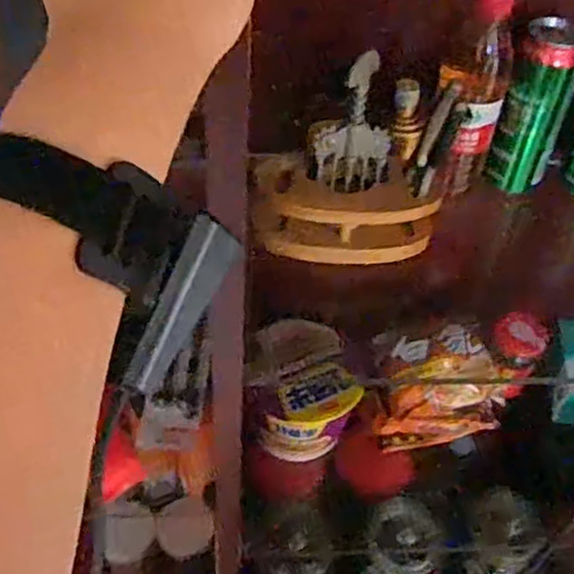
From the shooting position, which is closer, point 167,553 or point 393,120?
point 393,120

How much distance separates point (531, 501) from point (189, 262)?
0.90m

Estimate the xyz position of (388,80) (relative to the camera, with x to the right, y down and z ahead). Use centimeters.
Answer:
(9.0, -18.4, 62.9)

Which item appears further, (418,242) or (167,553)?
(167,553)

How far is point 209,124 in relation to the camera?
2.066 feet

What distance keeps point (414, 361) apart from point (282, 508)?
0.33m

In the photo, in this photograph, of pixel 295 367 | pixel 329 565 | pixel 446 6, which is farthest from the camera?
pixel 329 565

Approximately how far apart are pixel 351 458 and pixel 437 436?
8.29 inches

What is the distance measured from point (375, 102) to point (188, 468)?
2.144 feet

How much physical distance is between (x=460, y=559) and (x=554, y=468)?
18.4cm

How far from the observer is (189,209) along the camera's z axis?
0.25 metres

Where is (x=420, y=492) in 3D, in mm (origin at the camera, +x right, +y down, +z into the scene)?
(191, 293, 1030)

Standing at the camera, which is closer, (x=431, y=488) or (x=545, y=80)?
(x=545, y=80)

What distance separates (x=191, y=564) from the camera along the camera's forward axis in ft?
3.29

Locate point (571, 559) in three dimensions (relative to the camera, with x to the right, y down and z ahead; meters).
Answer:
(0.397, 0.380, 1.003)

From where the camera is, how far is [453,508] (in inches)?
40.49

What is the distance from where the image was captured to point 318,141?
0.60m

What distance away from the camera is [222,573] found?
999 mm

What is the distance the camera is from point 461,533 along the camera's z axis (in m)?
1.02

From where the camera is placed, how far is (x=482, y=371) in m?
0.81

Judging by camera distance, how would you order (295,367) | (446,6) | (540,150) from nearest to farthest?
(446,6), (540,150), (295,367)

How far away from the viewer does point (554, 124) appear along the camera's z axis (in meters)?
0.66

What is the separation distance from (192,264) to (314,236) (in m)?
0.39
